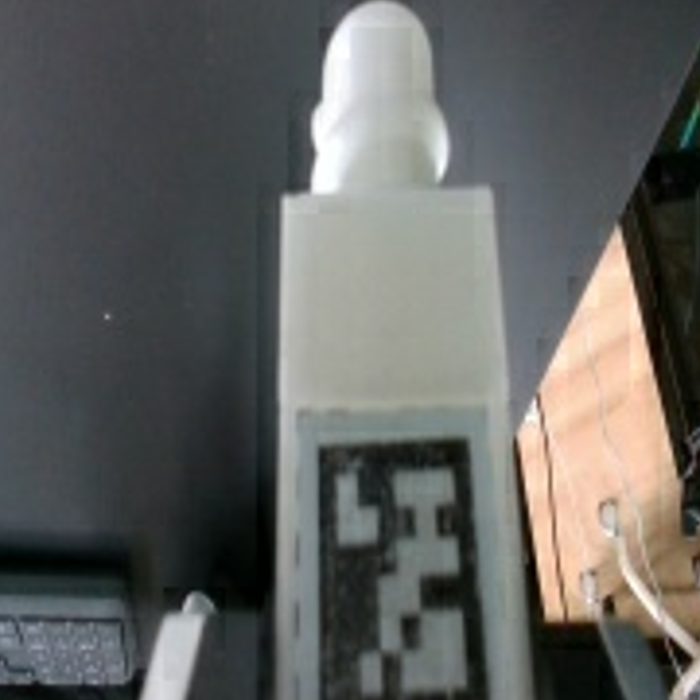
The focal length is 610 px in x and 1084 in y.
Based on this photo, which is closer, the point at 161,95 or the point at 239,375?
the point at 161,95

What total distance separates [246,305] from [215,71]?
0.307ft

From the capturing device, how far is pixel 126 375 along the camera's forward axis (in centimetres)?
36.4

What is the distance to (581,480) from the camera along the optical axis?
6.545 feet

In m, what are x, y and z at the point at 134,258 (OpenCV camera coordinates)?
(-0.110, -0.026, 0.316)

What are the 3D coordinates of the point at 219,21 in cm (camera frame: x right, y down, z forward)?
(-5.3, -7.6, 25.1)

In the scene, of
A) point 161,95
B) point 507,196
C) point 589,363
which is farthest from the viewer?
point 589,363

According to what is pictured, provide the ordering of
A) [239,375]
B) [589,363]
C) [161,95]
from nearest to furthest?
[161,95] < [239,375] < [589,363]

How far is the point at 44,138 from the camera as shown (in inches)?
10.79

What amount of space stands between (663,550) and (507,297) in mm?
2277

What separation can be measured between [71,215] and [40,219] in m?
0.015

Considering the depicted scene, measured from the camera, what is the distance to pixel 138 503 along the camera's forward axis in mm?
438

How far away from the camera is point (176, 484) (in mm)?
429

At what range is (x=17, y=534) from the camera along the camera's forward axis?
44.7cm

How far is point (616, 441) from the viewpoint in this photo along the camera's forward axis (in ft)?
6.249

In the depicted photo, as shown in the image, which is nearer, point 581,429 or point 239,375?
point 239,375

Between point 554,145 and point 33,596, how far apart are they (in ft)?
1.311

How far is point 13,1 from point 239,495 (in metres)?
0.249

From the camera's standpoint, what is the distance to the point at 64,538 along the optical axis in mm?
454

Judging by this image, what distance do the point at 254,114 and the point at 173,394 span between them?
14.2cm

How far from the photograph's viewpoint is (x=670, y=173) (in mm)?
1227

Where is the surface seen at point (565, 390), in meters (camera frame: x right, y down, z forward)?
(0.616, 0.065, 1.749)
